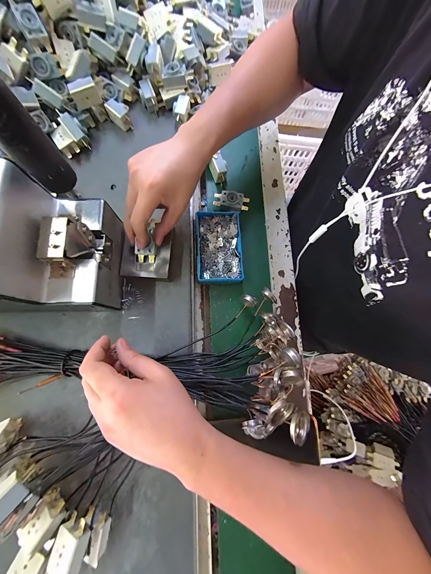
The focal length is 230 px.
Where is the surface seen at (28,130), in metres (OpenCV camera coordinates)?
(-0.145, -0.121, 0.177)

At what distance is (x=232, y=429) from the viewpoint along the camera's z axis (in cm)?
31.5

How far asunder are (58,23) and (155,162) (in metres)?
0.30

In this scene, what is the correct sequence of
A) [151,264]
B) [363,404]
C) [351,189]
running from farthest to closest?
1. [363,404]
2. [151,264]
3. [351,189]

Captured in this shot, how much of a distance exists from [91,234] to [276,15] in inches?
57.12

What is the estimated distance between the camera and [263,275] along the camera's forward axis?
1.229 feet

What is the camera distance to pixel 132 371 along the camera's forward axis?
227mm

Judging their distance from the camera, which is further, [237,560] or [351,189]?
[237,560]

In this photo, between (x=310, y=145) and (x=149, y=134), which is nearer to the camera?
(x=149, y=134)

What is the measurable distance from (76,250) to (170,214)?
113mm

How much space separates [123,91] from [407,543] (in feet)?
2.02

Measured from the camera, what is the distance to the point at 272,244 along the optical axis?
0.38 m

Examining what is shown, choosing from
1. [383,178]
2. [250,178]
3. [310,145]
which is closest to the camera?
[383,178]

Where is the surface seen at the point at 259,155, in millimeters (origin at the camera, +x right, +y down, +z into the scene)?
(81, -241, 418)

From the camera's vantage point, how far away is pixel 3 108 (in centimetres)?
15.6

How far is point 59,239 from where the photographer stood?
0.23 m

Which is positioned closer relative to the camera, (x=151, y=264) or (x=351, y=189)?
(x=351, y=189)

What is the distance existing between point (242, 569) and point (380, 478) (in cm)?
30.9

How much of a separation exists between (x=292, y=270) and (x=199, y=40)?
17.14 inches

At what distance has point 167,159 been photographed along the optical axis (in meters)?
0.26

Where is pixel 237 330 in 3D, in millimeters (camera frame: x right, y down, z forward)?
(35, 69, 360)

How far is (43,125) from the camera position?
0.34m

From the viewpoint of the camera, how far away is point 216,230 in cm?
37.2
